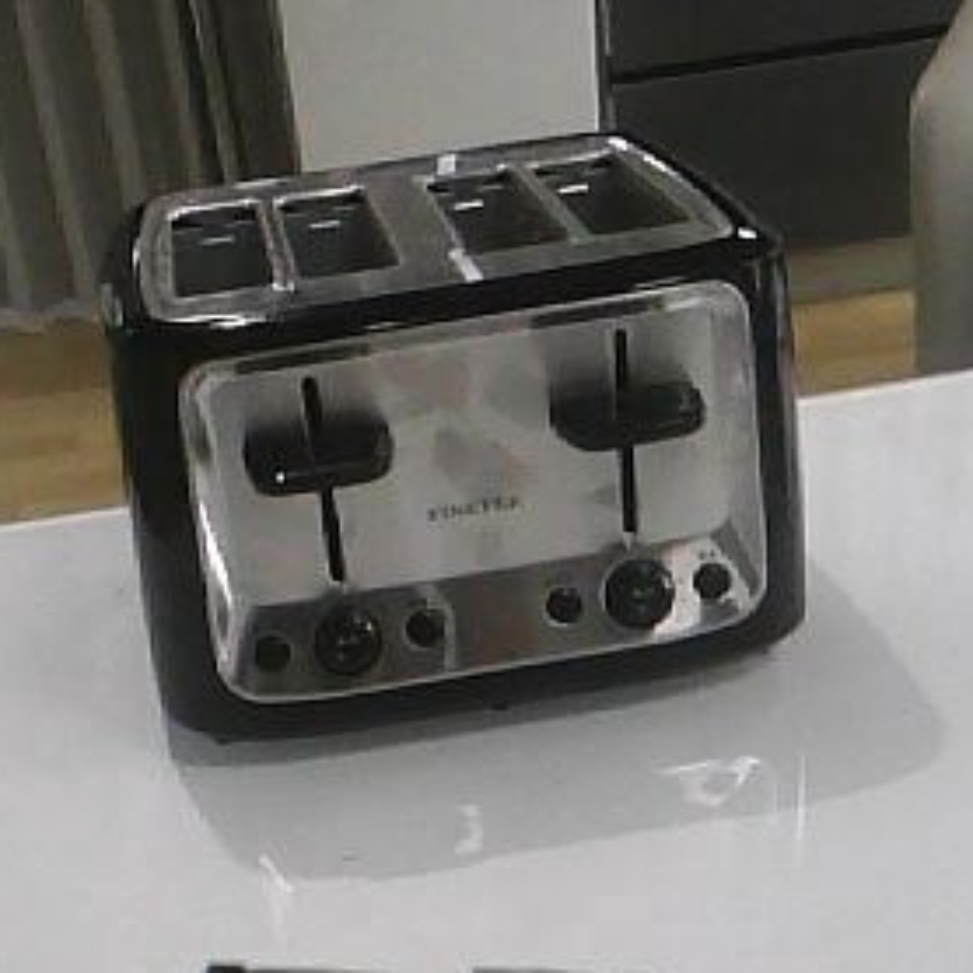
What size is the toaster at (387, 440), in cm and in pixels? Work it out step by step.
Actual size ≈ 24.8 cm
Edge pixels: (129, 477), (791, 384)
Size in pixels = √((791 - 129)² + (477 - 384)²) = 669 px
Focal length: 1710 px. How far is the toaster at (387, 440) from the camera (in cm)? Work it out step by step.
Depth = focal length · actual size / size in pixels = 1710 · 24.8 / 669 = 63.4 cm
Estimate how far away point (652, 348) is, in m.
0.630
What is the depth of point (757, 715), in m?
0.672
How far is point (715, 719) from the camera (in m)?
0.672
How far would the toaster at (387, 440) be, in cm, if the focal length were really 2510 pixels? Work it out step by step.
Depth = focal length · actual size / size in pixels = 2510 · 24.8 / 669 = 93.0 cm
